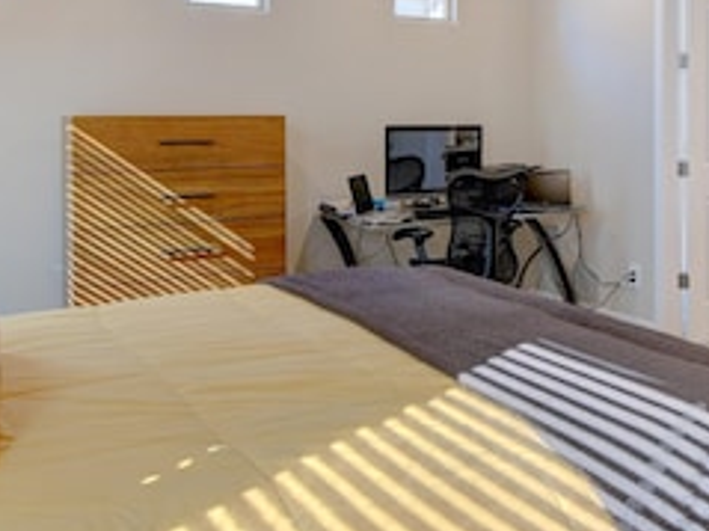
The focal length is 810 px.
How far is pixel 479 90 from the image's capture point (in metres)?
5.17

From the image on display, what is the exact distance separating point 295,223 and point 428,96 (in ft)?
3.76

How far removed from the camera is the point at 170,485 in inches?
54.1

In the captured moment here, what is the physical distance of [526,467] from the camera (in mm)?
1335

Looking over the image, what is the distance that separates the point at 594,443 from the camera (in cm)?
138

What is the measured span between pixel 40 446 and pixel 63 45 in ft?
10.5

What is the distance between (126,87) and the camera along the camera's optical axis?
4.44 meters

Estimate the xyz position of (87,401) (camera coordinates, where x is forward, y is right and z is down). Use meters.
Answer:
(1.82, -0.51, 0.25)

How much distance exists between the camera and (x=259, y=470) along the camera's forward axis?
1384 mm

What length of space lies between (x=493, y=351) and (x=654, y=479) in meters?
0.60

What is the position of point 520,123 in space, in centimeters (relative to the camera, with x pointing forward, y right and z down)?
(531, 114, -96)

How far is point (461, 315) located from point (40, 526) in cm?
117

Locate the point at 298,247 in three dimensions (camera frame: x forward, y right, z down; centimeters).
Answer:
(493, -29, -13)

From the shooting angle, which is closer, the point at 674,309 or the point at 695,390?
the point at 695,390

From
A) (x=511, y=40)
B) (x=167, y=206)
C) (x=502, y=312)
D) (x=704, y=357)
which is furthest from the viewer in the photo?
(x=511, y=40)

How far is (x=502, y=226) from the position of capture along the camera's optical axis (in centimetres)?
461

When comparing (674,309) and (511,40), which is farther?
(511,40)

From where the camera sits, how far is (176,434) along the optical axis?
1.58 metres

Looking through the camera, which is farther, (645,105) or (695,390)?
(645,105)

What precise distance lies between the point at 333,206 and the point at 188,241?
2.98 feet

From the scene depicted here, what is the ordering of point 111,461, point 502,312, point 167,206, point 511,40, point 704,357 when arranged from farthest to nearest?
point 511,40 → point 167,206 → point 502,312 → point 704,357 → point 111,461

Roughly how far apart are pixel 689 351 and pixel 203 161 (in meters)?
3.04

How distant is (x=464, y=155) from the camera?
5.02 metres
